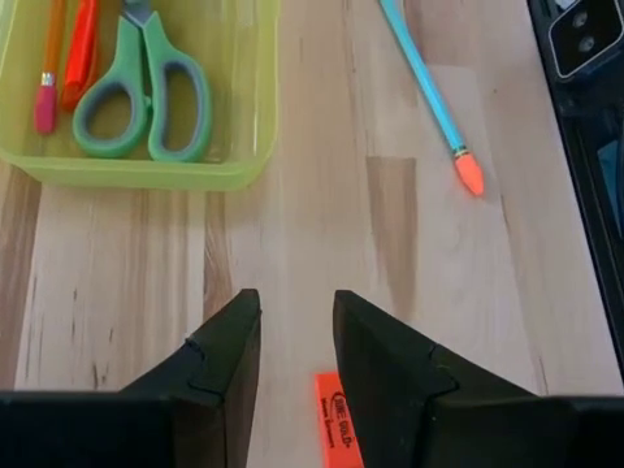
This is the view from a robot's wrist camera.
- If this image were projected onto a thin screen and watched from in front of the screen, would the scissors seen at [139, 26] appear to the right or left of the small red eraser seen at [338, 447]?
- left
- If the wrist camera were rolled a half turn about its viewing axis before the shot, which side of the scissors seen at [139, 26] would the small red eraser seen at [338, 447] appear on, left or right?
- left
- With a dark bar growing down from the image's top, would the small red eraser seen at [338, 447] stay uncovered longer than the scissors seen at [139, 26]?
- yes
